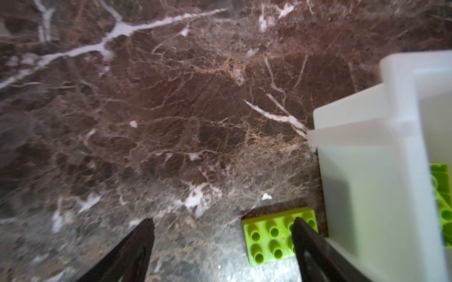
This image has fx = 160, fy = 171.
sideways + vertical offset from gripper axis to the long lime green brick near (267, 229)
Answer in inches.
right by 1.6 in, down by 1.5 in

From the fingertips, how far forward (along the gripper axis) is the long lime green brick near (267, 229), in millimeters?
24 mm

